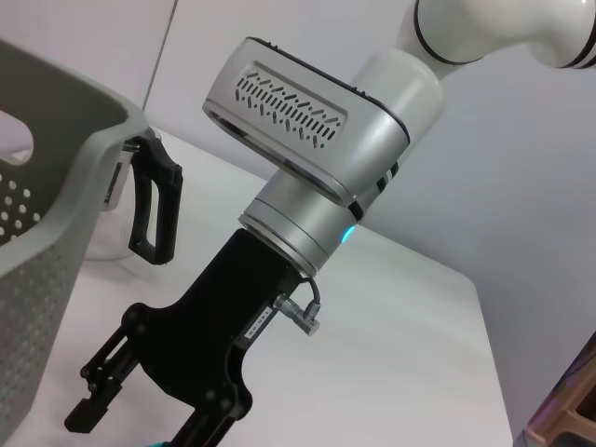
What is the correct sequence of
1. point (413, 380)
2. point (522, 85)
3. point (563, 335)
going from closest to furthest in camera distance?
1. point (413, 380)
2. point (522, 85)
3. point (563, 335)

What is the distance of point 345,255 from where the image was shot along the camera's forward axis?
0.77 metres

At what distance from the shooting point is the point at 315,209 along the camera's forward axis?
30.9cm

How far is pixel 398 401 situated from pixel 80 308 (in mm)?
286

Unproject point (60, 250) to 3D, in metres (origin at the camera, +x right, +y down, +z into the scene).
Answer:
(-0.104, 0.011, 0.258)

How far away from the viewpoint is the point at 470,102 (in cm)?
83.8

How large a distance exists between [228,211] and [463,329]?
1.096 ft

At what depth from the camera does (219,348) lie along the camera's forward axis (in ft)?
0.97

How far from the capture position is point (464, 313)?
30.17 inches

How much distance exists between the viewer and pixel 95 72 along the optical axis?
0.89 m

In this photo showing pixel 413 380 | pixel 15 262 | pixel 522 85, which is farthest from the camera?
pixel 522 85

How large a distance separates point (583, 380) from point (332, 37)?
1.65 m

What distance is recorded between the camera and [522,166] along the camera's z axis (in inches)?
33.86

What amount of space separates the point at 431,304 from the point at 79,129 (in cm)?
54.9

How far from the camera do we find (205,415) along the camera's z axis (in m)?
0.29

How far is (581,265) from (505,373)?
0.756ft

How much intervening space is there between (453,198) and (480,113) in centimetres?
13.7

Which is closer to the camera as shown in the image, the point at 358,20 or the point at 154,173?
the point at 154,173

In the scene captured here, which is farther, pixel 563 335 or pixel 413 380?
pixel 563 335

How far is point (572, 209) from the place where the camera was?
871mm

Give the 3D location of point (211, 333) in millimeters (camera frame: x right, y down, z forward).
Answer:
(-42, 56, 297)

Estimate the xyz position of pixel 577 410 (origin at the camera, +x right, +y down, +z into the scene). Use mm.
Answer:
(996, 639, 1997)

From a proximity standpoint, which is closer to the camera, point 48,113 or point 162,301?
point 48,113
